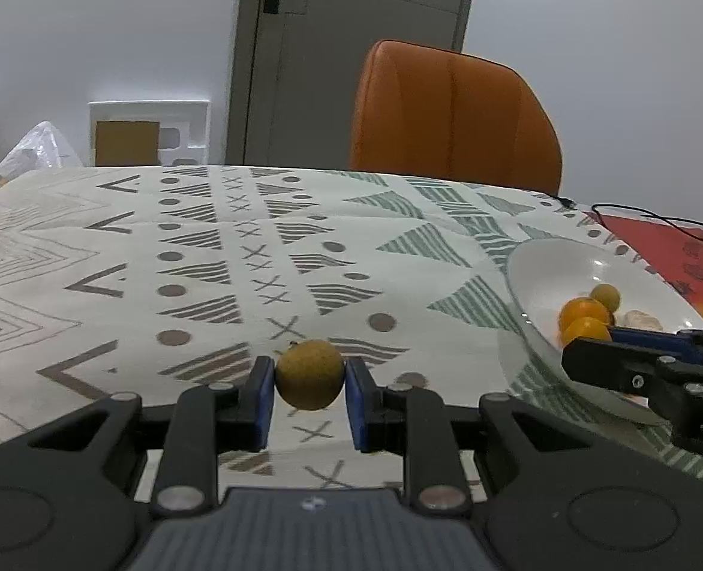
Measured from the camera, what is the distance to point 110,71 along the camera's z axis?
1283 millimetres

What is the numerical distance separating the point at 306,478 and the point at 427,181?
0.413m

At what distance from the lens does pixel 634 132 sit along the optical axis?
0.909 m

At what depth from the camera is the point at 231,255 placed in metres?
0.314

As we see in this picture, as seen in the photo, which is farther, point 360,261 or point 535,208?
point 535,208

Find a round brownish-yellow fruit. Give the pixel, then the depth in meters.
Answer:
(309, 375), 0.138 meters

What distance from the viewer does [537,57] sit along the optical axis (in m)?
1.208

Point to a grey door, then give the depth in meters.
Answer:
(358,4), 1.397 meters

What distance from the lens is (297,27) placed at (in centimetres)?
139.5

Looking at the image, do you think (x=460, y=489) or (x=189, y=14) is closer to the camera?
(x=460, y=489)

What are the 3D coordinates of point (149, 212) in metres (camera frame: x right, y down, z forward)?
(-0.171, -0.061, 0.347)

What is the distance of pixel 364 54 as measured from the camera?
151.3 cm

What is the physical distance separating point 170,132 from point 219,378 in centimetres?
149.5

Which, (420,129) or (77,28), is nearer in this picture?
(420,129)

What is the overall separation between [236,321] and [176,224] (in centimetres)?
13.8

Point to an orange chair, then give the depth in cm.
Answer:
[454, 113], 78.4 cm

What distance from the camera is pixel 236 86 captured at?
145.5 cm

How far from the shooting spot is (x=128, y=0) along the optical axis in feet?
3.804

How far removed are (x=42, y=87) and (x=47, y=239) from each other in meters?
1.449

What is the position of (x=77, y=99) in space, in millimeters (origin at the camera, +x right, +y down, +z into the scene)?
(-984, -669, 1293)
